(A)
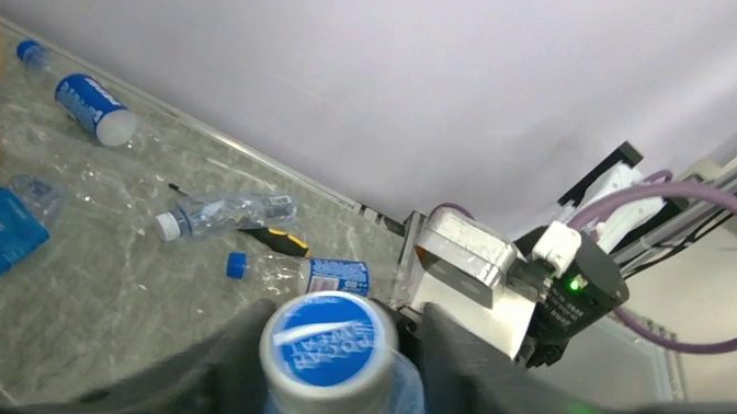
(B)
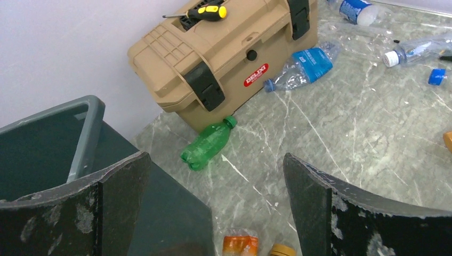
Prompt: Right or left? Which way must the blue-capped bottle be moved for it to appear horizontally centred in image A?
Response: Right

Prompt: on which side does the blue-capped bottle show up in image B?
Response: Right

